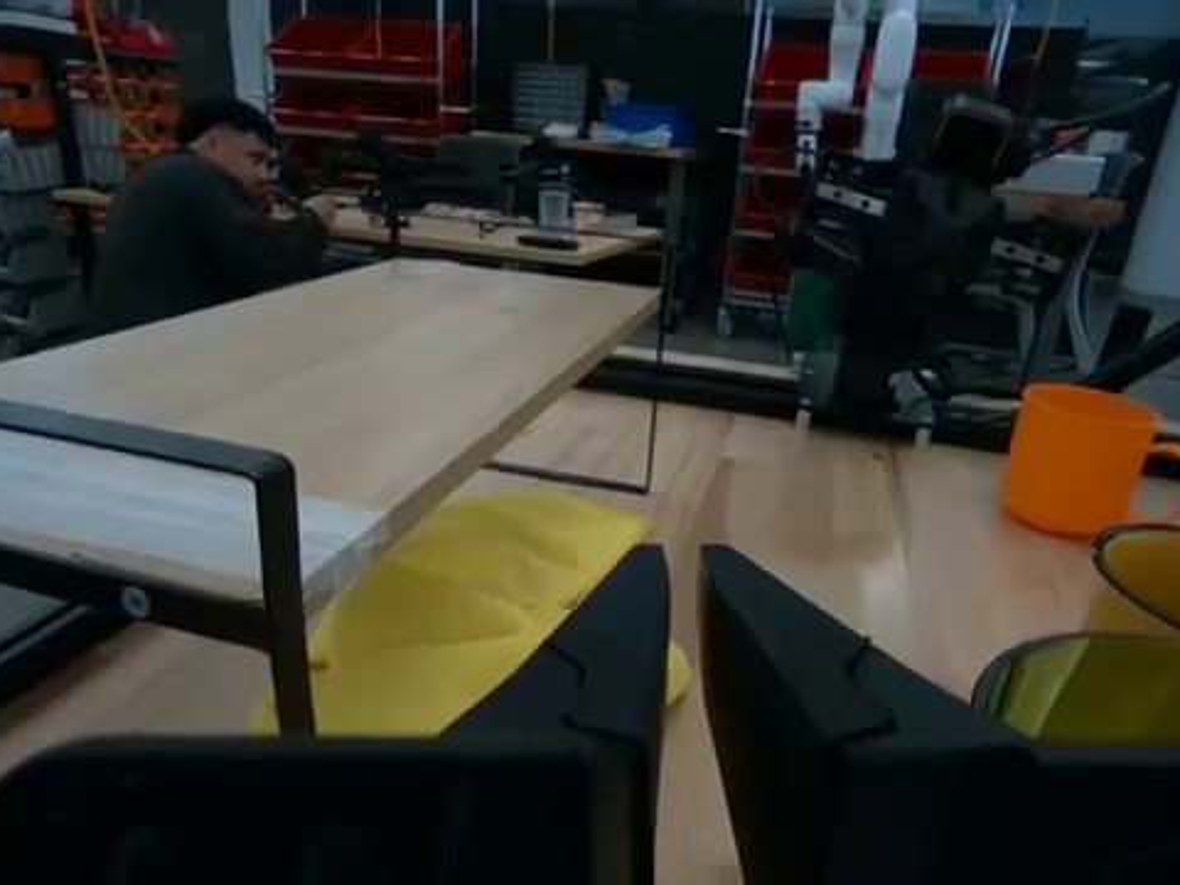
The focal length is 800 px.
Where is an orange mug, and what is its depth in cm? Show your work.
Position in the image: (1080, 460)
Endpoints: (1091, 540), (1117, 395)
Size in the image = sqrt((1117 - 1091)^2 + (540 - 395)^2) = 147 px
True size ≈ 11.0 cm
Depth = focal length * true size / size in the image = 800 * 11.0 / 147 = 59.9 cm
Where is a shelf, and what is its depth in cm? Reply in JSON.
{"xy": [298, 392], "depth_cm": 29.5}
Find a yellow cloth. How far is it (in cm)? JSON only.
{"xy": [456, 613], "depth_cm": 34.0}
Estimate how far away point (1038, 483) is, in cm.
56.8
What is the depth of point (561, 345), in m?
0.390
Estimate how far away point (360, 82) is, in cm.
437.1
